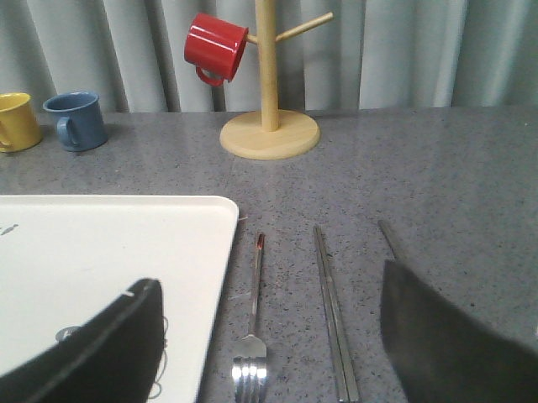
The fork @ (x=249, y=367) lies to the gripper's left.
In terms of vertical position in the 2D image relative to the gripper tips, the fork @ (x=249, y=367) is further down.
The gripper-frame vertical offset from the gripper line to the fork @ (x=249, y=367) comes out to 15.3 centimetres down.
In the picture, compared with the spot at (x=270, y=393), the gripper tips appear higher.
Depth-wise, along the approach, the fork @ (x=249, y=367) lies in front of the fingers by 13.9 centimetres.
